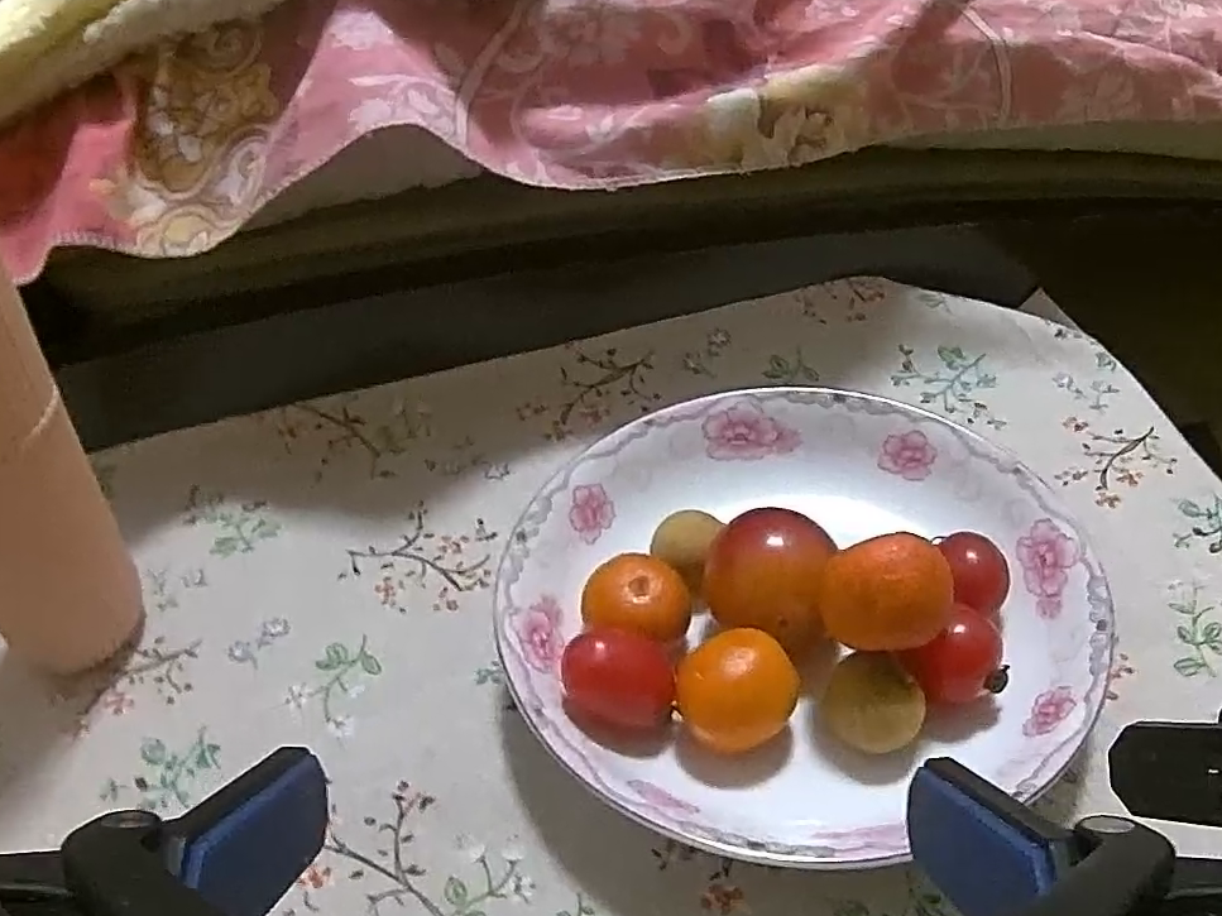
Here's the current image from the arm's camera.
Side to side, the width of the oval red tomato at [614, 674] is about 0.03m.
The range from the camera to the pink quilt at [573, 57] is 0.33m.
